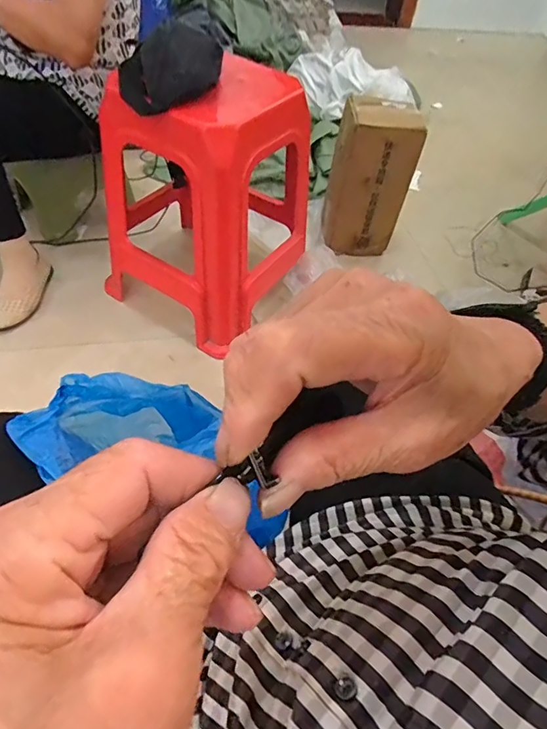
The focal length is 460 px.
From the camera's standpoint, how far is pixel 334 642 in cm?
26.4

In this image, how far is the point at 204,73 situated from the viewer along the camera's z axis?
2.693ft

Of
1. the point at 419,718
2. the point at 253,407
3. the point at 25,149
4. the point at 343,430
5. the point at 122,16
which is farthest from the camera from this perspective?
the point at 25,149

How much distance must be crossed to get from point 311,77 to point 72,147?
115.4 centimetres

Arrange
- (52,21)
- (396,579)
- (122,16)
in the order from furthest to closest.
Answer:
(122,16) → (52,21) → (396,579)

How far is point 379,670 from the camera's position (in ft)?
0.786

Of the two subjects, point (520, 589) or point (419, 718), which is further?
point (520, 589)

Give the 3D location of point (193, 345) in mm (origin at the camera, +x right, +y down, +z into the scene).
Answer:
(-191, -45, 1100)

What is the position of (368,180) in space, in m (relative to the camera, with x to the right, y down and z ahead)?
(0.241, -0.465, 1.161)

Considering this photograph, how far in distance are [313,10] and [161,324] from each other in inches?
82.51

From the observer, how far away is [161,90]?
0.772 m

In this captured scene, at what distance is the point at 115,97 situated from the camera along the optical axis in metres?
0.806

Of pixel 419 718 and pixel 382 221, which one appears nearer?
pixel 419 718

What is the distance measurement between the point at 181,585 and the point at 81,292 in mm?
1172

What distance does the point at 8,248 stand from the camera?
1052 millimetres

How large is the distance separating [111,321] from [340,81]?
1.284 m

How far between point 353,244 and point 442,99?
1134 mm

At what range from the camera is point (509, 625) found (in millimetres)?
207

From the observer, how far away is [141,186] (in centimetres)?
149.1

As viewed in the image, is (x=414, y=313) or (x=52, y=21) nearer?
(x=414, y=313)

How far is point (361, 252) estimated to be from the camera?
1325 mm

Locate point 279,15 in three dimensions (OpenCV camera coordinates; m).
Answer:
(0.030, -1.698, 2.236)

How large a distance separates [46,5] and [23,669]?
3.628ft
